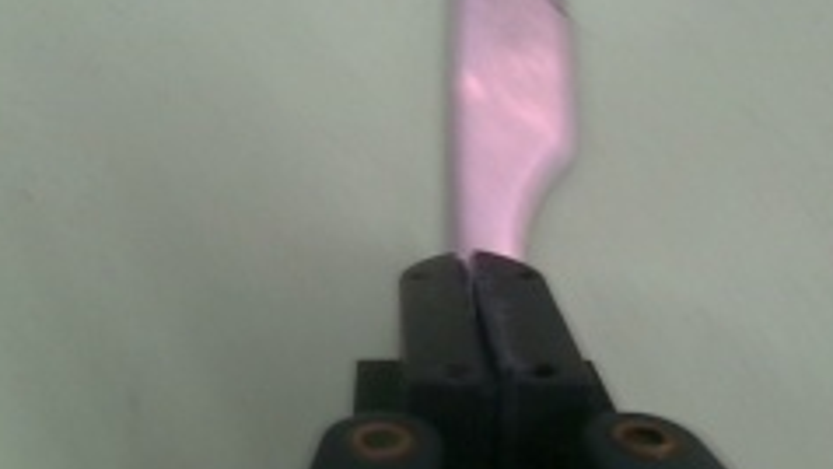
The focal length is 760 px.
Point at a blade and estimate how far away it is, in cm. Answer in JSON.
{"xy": [502, 78], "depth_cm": 13.7}
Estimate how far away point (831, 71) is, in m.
0.126
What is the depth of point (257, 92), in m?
0.146
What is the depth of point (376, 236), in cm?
13.7
